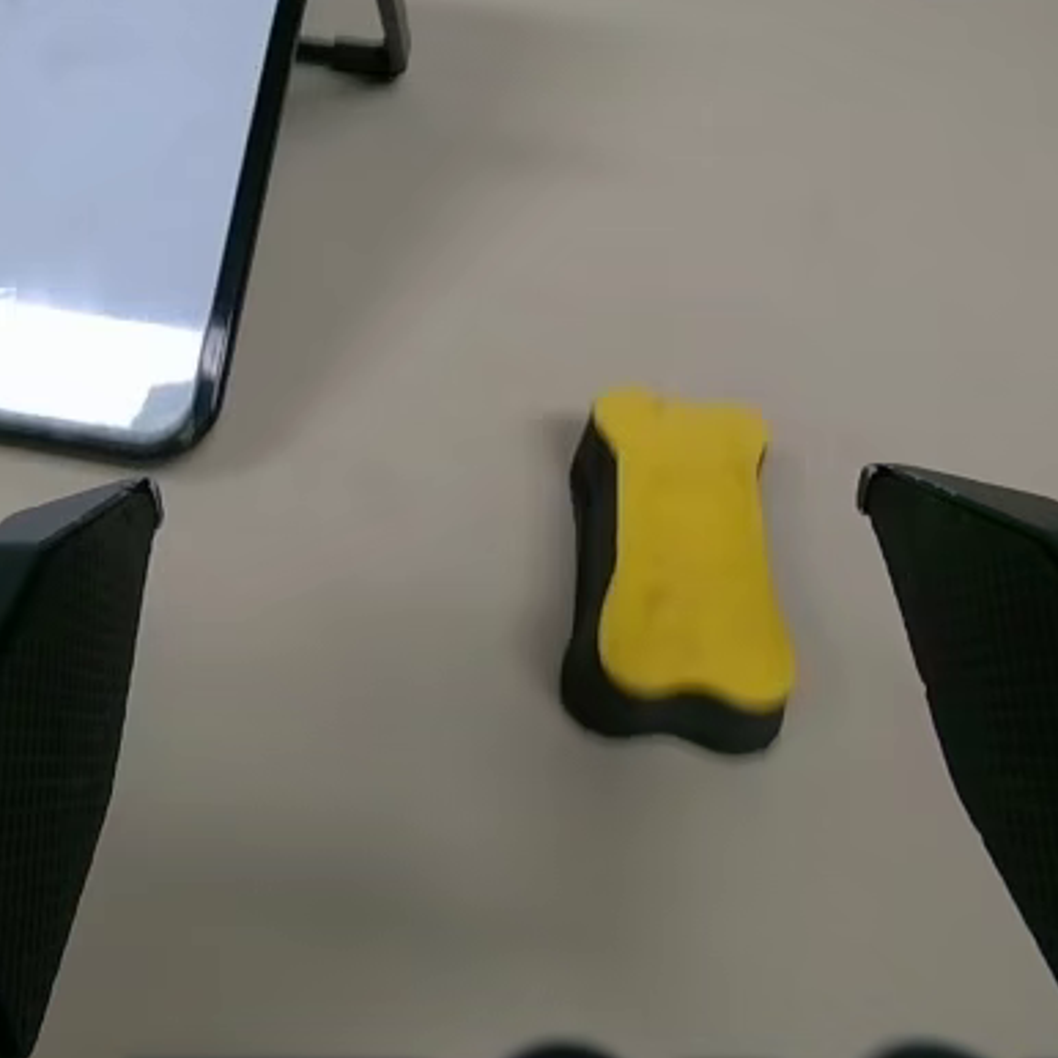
How wide is the eraser at (681, 601) from the gripper's point of view? Report lengths in centimeters. Roughly is fine. Answer: 3 centimetres
